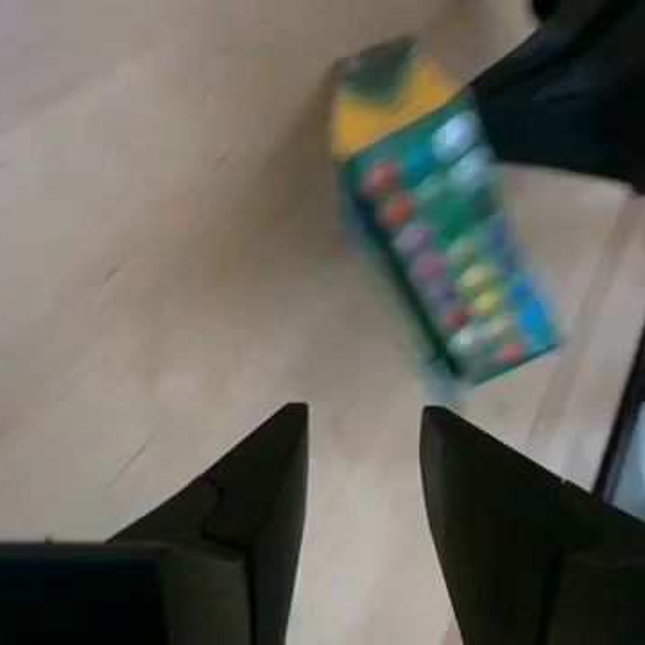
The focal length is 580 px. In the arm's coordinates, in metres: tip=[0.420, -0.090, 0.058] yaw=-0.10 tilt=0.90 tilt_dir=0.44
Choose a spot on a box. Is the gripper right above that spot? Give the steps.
Box: pixel (438, 226)
Going straight down, the gripper lands at: (172, 413)
Error right in the image ≈ 0.021 m
Error up in the image ≈ 0.041 m
Image right, in the arm's axes = (cos(yaw), sin(yaw)) = (cos(-0.10), sin(-0.10)) = (0.995, -0.100)
Image up, in the arm's axes = (-sin(yaw), cos(yaw)) = (0.100, 0.995)
Move = error right × image right + error up × image up = 0.021 × (0.995, -0.100) + 0.041 × (0.100, 0.995) = (0.025, 0.039) m
Target = tip + move = (0.420, -0.090) + (0.025, 0.039) = (0.445, -0.051) m
Distance to move = √(0.025² + 0.039²) = 0.046 m
Lined up (within 0.02 m)? 0.046 ≥ 0.02, so no
